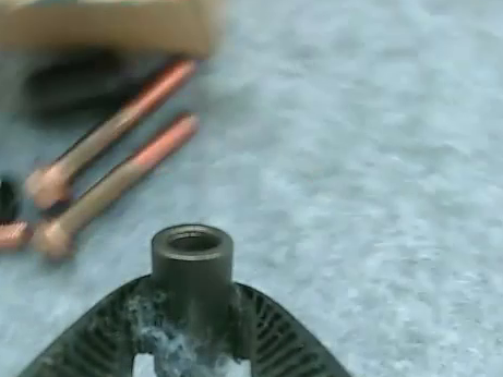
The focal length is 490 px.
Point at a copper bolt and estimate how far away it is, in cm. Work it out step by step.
Position in the image: (54, 236)
Edge pixels: (41, 251), (185, 115)
Size in pixels = sqrt((185 - 41)^2 + (251 - 115)^2) = 198 px
True size: about 7.3 cm
Depth = focal length * true size / size in pixels = 490 * 7.3 / 198 = 18.1 cm
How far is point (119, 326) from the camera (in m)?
0.11
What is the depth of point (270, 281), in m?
0.18
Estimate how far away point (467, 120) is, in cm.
17.6
